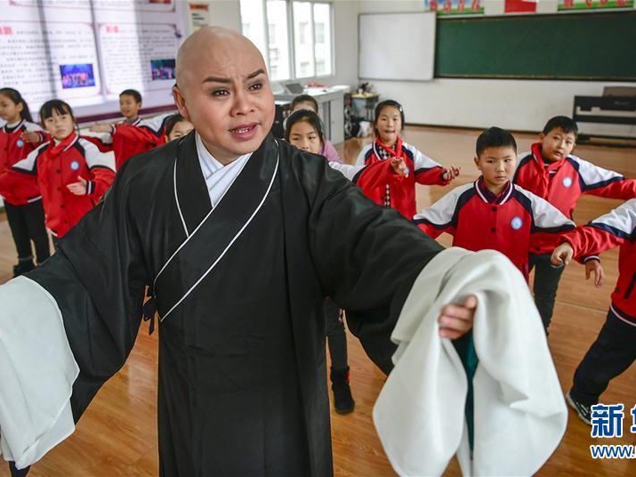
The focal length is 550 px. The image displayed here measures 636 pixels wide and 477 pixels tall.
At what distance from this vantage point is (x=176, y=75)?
3.66 feet

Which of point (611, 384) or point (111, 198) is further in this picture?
point (611, 384)

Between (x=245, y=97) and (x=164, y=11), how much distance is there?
635 cm

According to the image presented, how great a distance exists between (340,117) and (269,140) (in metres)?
7.55

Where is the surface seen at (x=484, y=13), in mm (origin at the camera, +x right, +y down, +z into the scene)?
(2762, -3729, 9080)

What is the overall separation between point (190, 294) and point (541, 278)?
2.09 meters

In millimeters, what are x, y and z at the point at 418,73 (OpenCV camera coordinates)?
(1839, -3018, 10031)

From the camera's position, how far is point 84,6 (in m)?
5.87

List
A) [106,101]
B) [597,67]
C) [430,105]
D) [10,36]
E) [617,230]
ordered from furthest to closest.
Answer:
[430,105]
[597,67]
[106,101]
[10,36]
[617,230]

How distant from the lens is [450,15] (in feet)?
30.9

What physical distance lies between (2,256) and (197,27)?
4.10 m

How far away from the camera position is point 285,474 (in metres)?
1.25

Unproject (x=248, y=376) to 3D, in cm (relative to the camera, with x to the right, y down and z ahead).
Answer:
(-15, 29, 117)

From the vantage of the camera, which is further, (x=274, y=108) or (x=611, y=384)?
(x=611, y=384)

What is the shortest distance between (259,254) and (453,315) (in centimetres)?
51

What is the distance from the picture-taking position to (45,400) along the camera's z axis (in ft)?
3.43

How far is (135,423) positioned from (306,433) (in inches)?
53.7

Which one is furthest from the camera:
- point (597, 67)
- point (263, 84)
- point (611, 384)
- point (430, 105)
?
point (430, 105)

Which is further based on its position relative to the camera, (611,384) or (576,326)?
(576,326)

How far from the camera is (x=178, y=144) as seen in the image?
123 centimetres

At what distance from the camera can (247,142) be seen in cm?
106

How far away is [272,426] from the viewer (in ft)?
3.97

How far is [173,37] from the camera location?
6.87 metres
